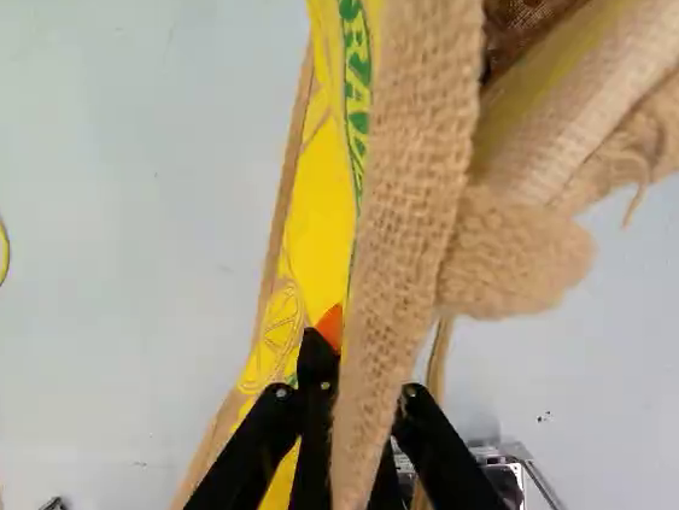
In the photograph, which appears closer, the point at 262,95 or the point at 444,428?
the point at 444,428

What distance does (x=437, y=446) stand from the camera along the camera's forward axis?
0.097m

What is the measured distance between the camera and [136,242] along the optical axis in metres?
0.787

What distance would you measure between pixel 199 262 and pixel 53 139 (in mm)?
516

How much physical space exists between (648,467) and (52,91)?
190.5cm

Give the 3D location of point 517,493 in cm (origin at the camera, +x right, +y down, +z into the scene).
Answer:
(41.7, 55.8, 62.0)

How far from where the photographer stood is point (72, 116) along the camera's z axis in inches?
30.40

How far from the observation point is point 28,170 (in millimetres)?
796

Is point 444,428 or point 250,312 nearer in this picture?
point 444,428

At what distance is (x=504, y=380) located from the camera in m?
0.726

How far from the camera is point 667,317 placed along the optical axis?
26.81 inches

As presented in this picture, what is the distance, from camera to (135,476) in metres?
0.845

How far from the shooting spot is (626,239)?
0.681 meters

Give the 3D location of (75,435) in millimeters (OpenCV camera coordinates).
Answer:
(-825, 564, 849)

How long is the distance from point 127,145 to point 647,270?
1.358m

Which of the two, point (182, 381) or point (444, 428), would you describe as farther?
point (182, 381)

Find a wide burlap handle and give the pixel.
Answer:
(413, 162)

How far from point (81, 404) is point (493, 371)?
1206 millimetres
